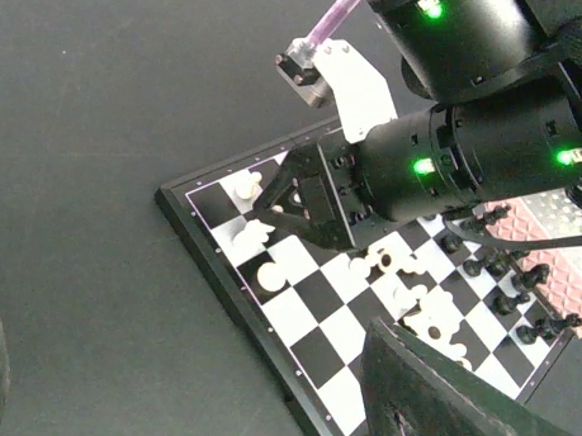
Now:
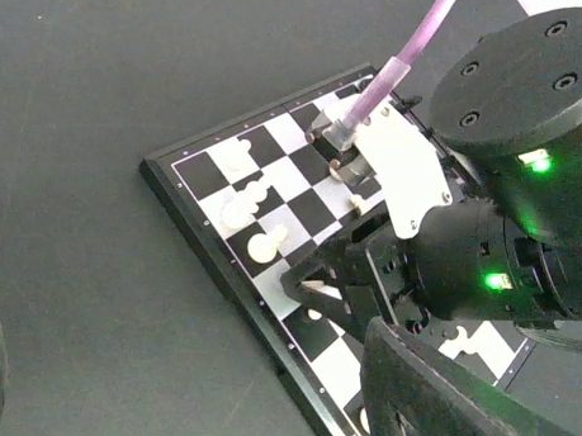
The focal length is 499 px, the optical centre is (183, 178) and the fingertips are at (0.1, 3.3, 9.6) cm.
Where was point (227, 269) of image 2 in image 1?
[237, 296]
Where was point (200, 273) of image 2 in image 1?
[211, 299]
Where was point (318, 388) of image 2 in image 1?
[325, 415]
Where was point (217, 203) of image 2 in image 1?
[229, 232]
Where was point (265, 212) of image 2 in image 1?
[275, 241]
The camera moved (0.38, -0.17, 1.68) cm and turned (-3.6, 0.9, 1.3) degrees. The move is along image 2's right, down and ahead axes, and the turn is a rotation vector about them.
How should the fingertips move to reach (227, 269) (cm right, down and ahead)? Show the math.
Same point in image 1: (237, 296)
Lens distortion: small
Without the rotation = (237, 296) rotated by (3.6, -0.9, -1.3) degrees = (231, 262)
Parallax in y = 262 − 269 = -7 px, too small to triangulate
Depth ≈ 32.3 cm
Right of the camera = (x − centre x) × depth ÷ focal length = (227 − 183) × 32.3 ÷ 499 = 2.8 cm
Down from the camera = (y − centre y) × depth ÷ focal length = (269 − 178) × 32.3 ÷ 499 = 5.9 cm
Offset = (right, down, depth) − fingertips = (2.8, 5.9, 32.3) − (0.1, 3.3, 9.6) = (2.7, 2.6, 22.7) cm
Between the fingers? no
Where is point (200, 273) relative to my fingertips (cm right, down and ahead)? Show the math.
Same point in image 1: (211, 299)
Lens distortion: small
Without the rotation = (211, 299) rotated by (3.6, -0.9, -1.3) degrees = (205, 266)
Parallax in y = 266 − 273 = -7 px, too small to triangulate
Depth ≈ 33.1 cm
Right of the camera = (x − centre x) × depth ÷ focal length = (200 − 183) × 33.1 ÷ 499 = 1.1 cm
Down from the camera = (y − centre y) × depth ÷ focal length = (273 − 178) × 33.1 ÷ 499 = 6.3 cm
Offset = (right, down, depth) − fingertips = (1.1, 6.3, 33.1) − (0.1, 3.3, 9.6) = (1.0, 3.0, 23.5) cm
Between the fingers? no
